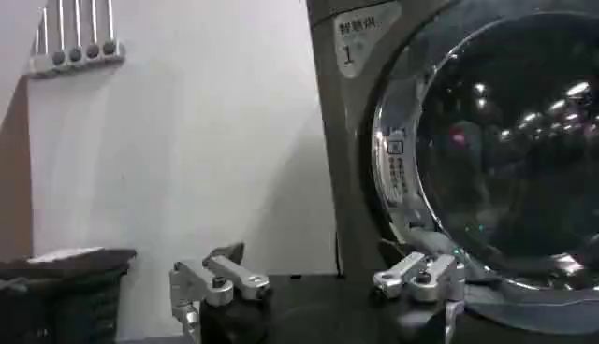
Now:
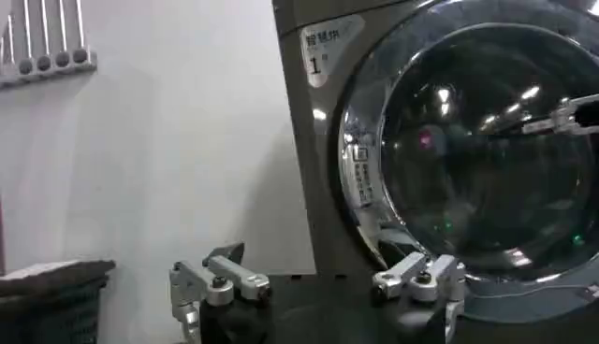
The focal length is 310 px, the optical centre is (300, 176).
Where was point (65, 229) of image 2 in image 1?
[89, 216]
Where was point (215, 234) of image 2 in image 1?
[235, 227]
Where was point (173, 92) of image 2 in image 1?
[198, 84]
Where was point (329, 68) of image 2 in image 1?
[364, 57]
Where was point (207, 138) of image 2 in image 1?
[229, 132]
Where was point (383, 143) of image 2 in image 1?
[417, 138]
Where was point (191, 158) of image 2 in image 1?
[213, 151]
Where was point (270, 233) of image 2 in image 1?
[289, 228]
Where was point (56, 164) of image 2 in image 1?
[83, 152]
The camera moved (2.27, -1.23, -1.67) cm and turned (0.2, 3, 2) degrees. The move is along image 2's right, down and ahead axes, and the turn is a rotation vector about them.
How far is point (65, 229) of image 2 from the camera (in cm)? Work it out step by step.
Match in image 1: (89, 216)
Lens distortion: small
Without the rotation = (89, 216) rotated by (-0.2, -3, -2) degrees = (66, 227)
Parallax in y = 227 - 229 = -2 px, too small to triangulate
Depth ≈ 141.9 cm
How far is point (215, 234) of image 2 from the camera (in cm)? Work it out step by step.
Match in image 1: (235, 227)
Lens distortion: small
Without the rotation = (235, 227) rotated by (-0.2, -3, -2) degrees = (220, 231)
Parallax in x = 220 - 215 = 5 px, too small to triangulate
Depth ≈ 132.0 cm
